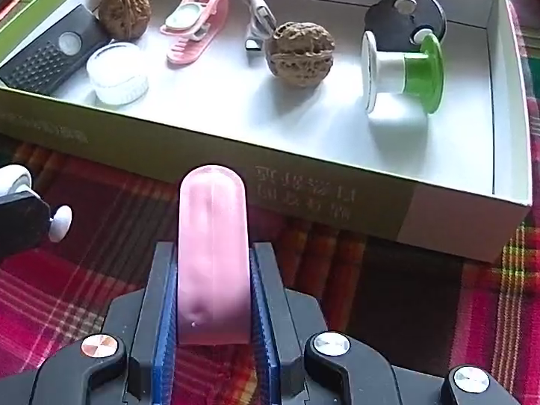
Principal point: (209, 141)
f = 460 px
Input: Give me the signed offset of the pink clip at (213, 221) from the camera along each of the axes x right, y down, z forward, in metres.
Output: (0.001, 0.020, 0.116)
